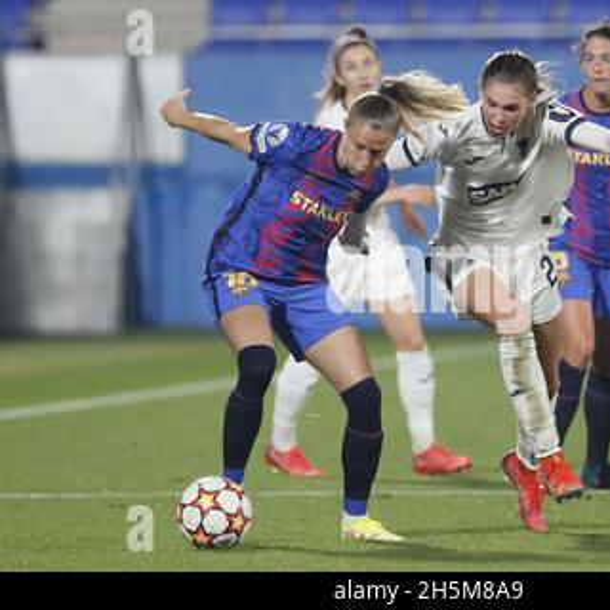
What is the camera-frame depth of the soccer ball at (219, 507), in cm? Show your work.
Edge pixels: (176, 511), (253, 511)
Physical size parallel to the image plane: about 30.4 cm
Size in the image = 253 - 176 = 77 px
Focal length: about 3870 px
Distance = focal length * physical size / size in the image = 3870 * 30.4 / 77 = 1527.9 cm
